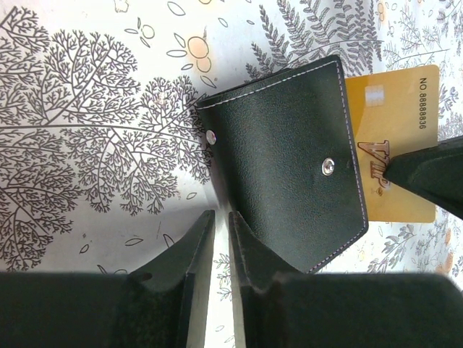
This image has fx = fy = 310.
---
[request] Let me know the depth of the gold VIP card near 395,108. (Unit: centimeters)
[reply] 15.7 cm
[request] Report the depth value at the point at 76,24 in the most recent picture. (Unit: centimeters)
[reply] 10.9 cm
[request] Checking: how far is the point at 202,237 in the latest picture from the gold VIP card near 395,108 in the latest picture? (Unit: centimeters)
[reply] 11.8 cm
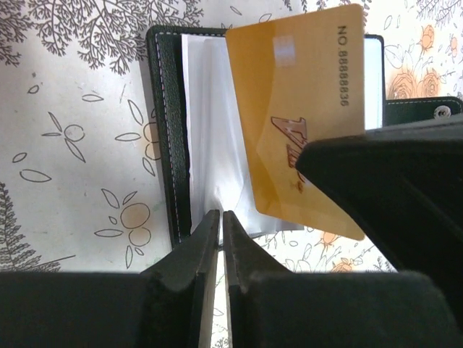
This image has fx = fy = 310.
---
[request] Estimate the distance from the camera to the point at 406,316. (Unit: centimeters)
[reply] 3.1 cm
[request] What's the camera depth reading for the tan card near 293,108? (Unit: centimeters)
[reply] 11.7 cm
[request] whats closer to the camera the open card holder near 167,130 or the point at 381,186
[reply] the point at 381,186
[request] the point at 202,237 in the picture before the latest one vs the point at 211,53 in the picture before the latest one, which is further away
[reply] the point at 211,53 in the picture before the latest one
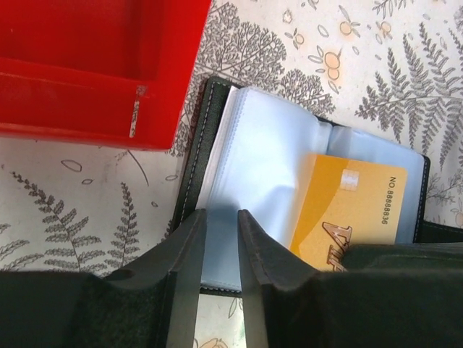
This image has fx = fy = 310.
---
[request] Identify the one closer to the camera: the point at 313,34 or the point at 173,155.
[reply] the point at 173,155
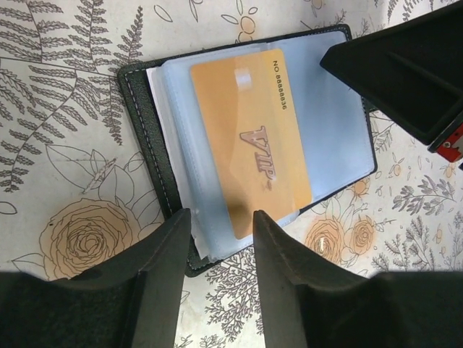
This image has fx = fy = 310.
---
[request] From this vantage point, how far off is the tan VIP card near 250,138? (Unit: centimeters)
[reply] 15.4 cm
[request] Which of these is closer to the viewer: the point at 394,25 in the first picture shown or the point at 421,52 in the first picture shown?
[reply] the point at 394,25 in the first picture shown
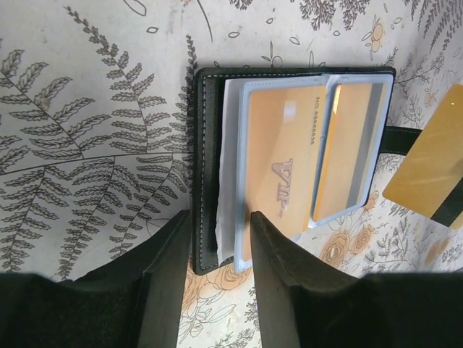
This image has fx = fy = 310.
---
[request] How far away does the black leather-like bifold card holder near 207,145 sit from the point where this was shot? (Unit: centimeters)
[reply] 13.5 cm
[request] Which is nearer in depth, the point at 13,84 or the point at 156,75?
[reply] the point at 13,84
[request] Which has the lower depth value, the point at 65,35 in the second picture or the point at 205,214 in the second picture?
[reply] the point at 65,35 in the second picture
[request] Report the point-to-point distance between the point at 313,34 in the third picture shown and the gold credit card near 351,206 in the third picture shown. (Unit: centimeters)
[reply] 10.1 cm
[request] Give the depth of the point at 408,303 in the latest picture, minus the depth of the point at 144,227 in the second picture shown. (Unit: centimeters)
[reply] -10.4 cm
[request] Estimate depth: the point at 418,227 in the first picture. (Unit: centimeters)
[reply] 33.0 cm
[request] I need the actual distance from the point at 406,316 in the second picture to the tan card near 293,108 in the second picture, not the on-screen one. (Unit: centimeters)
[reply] 9.4 cm
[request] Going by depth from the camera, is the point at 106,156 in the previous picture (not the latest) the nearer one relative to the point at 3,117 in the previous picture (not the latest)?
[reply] no
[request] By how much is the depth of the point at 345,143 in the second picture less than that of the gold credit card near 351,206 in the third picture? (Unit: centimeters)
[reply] 6.0 cm
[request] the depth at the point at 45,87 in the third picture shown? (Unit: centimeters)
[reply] 9.2 cm
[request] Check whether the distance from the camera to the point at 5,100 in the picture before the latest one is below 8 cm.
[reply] no
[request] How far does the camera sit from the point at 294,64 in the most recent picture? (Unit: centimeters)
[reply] 16.2 cm
